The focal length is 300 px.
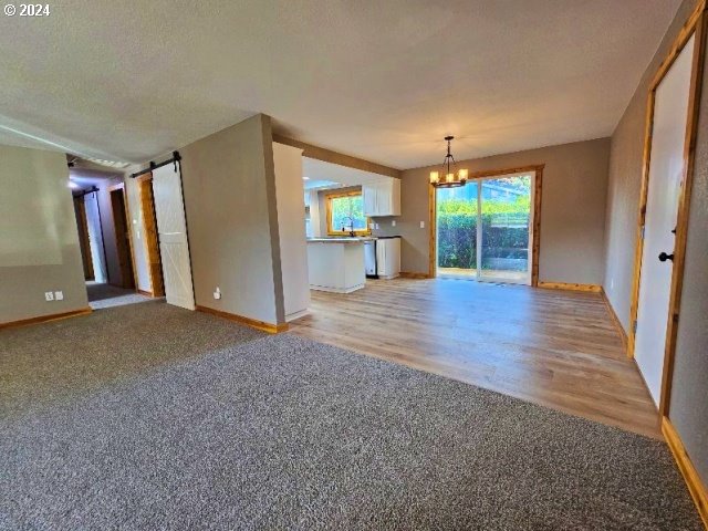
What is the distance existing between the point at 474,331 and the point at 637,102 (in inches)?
104

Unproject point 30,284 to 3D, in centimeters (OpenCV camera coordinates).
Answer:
(-445, 27, 407)

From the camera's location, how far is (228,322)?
3.86 meters

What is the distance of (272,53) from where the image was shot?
2.06m

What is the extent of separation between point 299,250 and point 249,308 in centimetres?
95

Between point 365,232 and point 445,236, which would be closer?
point 445,236

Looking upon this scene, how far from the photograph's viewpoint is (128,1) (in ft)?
5.06

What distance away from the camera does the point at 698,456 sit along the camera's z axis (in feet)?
4.03

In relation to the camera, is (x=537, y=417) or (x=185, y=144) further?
(x=185, y=144)

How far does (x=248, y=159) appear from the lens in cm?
335

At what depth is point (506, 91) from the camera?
2.78 m

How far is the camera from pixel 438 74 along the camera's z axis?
2.43 metres

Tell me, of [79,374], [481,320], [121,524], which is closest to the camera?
[121,524]

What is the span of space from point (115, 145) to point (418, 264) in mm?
5653

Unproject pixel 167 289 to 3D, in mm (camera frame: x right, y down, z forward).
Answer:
(-3209, 409, 5090)

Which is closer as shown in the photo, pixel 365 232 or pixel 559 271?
pixel 559 271

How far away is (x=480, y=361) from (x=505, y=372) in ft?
0.73

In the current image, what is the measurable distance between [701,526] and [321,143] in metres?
4.67

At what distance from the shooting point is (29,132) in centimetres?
342

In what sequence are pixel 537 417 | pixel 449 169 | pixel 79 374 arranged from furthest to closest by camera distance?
pixel 449 169 → pixel 79 374 → pixel 537 417

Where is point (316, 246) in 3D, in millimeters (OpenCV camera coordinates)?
(-683, -357, 5449)

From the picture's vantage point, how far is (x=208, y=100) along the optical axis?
9.11 ft

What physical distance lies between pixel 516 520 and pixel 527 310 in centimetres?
324
